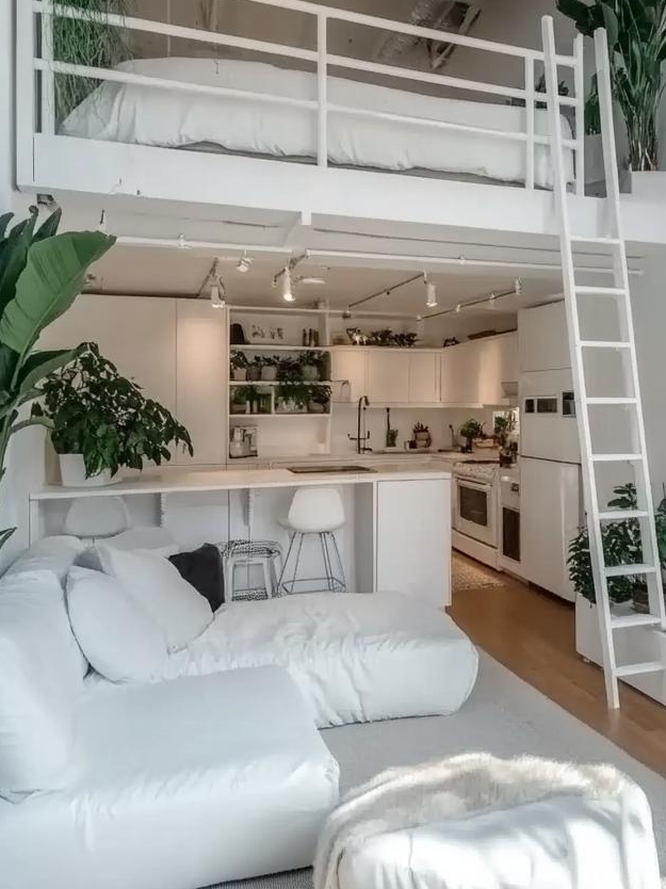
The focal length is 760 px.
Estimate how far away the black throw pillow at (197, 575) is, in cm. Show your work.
Edge pixels: (170, 554), (218, 608)
Real size ≈ 35.6 cm
Size in pixels = √((218 - 170)² + (608 - 554)²) = 72 px
Distance from the camera = focal length · real size / size in pixels = 760 · 35.6 / 72 = 375.8 cm
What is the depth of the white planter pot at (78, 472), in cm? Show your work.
Edge pixels: (59, 478), (114, 476)
Real size ≈ 28.5 cm
Size in pixels = √((114 - 59)² + (478 - 476)²) = 55 px
Distance from the camera = focal length · real size / size in pixels = 760 · 28.5 / 55 = 393.8 cm
